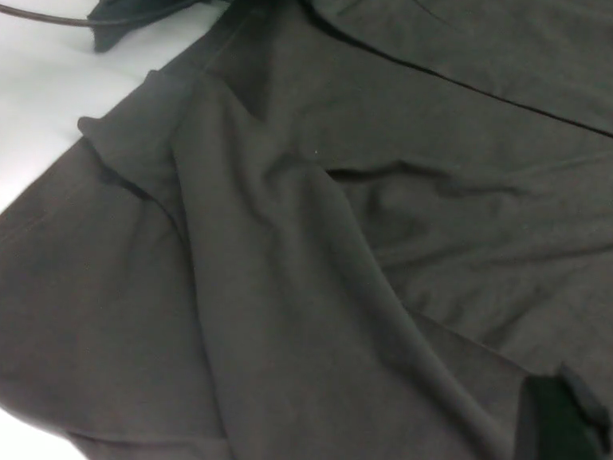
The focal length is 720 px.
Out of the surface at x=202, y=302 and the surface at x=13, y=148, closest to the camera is the surface at x=202, y=302.
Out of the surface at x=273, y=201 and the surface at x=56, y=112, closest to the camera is the surface at x=273, y=201.
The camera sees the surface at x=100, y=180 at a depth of 54.8 cm.
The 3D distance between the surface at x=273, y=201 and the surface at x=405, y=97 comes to 13.1 cm.
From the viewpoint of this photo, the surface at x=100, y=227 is 52.1 cm away.
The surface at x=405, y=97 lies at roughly 54.2 cm from the camera.
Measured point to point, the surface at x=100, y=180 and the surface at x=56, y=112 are 8.9 cm apart.
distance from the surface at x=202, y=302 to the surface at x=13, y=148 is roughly 22.3 cm
